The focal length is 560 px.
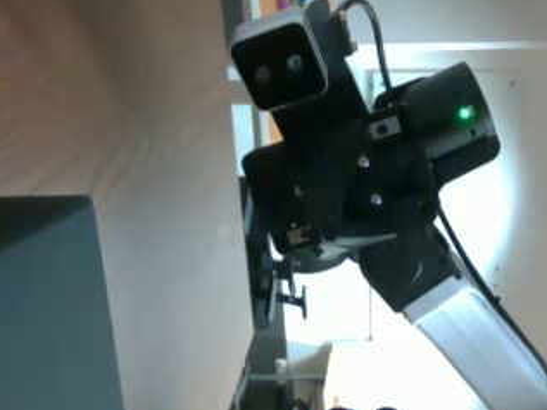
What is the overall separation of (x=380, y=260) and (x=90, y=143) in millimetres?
263

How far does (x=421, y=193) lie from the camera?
313 millimetres

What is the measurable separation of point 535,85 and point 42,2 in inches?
131.62

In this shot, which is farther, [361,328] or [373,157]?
[361,328]

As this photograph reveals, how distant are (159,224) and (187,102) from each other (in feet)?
0.63

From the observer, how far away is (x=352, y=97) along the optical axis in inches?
12.44

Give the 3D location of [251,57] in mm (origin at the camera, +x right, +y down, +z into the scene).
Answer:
(-10, -75, 296)

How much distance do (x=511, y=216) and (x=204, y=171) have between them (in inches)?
126.56

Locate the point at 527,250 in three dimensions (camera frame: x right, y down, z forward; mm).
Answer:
(1737, 310, 3623)

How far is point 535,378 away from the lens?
1.348 ft

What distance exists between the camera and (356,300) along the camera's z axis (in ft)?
14.19

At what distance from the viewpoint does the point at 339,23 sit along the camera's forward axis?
0.31 m

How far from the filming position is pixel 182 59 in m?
0.74

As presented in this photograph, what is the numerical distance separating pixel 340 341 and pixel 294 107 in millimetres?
4382

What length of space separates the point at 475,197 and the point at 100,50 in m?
3.38

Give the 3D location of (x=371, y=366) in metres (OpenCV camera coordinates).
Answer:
(0.795, 1.299, 4.390)

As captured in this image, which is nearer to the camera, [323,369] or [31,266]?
[31,266]

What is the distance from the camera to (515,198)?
3507mm

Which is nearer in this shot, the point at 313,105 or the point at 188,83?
the point at 313,105

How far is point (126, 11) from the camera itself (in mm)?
575

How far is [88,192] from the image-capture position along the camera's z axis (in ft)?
1.60

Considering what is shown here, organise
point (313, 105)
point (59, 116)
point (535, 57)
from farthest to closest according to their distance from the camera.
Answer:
point (535, 57) > point (59, 116) > point (313, 105)

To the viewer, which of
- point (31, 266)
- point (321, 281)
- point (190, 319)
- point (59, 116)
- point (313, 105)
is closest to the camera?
point (31, 266)
